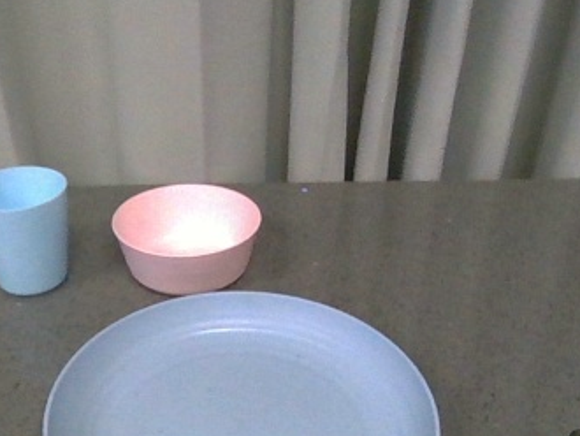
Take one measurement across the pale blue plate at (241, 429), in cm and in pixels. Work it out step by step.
Actual span ≈ 21.9 cm
Edges: (43, 435), (442, 435)
Apparent span = 442 − 43 = 399 px
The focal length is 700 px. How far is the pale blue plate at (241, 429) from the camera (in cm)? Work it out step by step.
Distance = focal length × actual span ÷ apparent span = 700 × 21.9 ÷ 399 = 38.4 cm
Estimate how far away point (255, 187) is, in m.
0.716
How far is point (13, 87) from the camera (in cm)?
66.4
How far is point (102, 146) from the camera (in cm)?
73.2
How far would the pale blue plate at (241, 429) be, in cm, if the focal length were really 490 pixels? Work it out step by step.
Distance = focal length × actual span ÷ apparent span = 490 × 21.9 ÷ 399 = 26.9 cm
